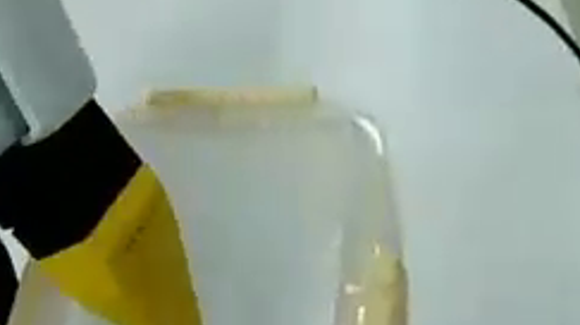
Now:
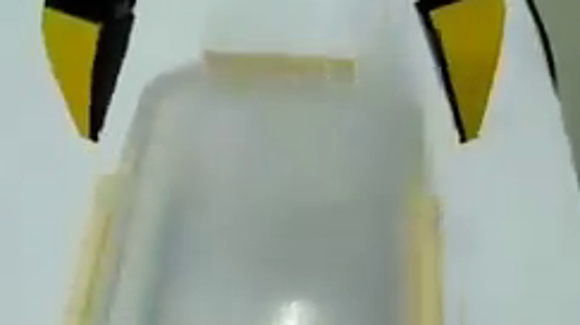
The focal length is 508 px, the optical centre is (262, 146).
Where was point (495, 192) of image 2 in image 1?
[518, 217]
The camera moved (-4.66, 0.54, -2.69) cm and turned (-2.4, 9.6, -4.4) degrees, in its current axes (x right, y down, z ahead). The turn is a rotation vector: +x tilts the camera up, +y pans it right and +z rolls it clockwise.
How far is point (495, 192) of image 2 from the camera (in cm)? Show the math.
Same point in image 1: (518, 217)
Lens distortion: too large to triangulate
Depth ≈ 24.3 cm
